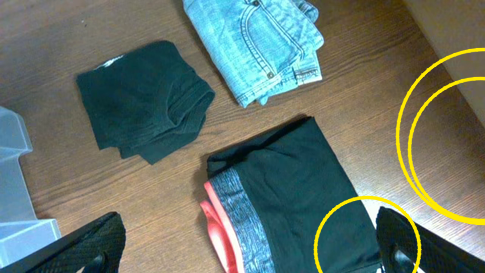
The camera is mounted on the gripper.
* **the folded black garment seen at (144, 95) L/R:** Left.
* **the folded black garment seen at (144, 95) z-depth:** 338 millimetres.
